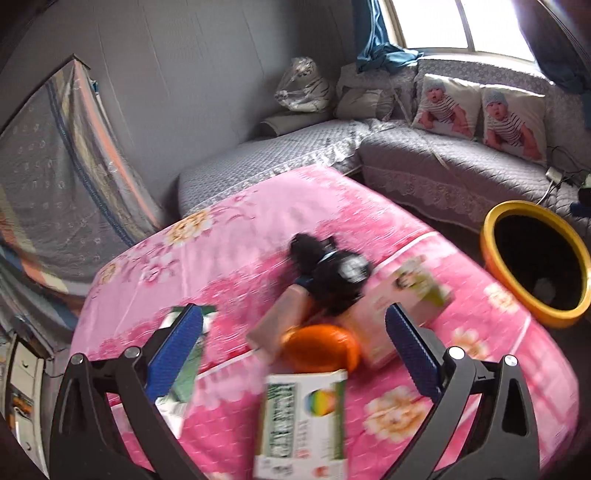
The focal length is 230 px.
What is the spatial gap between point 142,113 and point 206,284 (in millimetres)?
1710

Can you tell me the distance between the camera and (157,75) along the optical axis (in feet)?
3.728

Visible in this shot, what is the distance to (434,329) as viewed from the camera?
0.556 feet

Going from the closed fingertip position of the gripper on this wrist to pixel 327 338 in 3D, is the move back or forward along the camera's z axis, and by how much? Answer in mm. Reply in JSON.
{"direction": "forward", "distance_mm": 47}

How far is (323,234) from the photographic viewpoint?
325mm

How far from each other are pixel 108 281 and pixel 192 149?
4.863 feet

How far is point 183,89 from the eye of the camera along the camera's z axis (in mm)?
1310

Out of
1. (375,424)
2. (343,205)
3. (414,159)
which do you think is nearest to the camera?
(375,424)

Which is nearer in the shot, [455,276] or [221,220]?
[455,276]

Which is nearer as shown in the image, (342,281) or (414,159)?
(342,281)

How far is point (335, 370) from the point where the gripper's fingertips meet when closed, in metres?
0.083

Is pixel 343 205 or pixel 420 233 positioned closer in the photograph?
pixel 420 233

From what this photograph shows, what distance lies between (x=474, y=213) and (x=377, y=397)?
82.8 centimetres

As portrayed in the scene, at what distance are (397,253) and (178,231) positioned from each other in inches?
17.49

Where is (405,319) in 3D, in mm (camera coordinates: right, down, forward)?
(51, 37, 92)

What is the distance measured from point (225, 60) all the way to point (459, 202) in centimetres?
188.8

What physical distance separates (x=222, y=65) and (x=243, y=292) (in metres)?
1.897

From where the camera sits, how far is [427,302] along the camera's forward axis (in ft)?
0.538

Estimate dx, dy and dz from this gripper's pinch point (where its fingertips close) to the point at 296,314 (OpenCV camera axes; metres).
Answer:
(0.002, 0.041, 0.093)

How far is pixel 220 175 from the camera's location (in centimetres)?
114.7

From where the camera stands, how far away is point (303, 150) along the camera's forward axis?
111.5 cm

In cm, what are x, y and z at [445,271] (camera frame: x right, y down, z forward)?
(16.9, 3.6, 21.4)

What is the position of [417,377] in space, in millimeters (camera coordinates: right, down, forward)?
(48, 54, 67)

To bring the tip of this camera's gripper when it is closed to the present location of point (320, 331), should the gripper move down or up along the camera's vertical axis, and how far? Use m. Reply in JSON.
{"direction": "down", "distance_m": 0.044}

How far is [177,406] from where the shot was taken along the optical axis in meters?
0.159

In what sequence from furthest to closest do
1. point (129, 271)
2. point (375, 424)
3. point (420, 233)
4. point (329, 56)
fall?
point (329, 56)
point (129, 271)
point (420, 233)
point (375, 424)

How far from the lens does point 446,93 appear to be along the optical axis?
83.3 centimetres
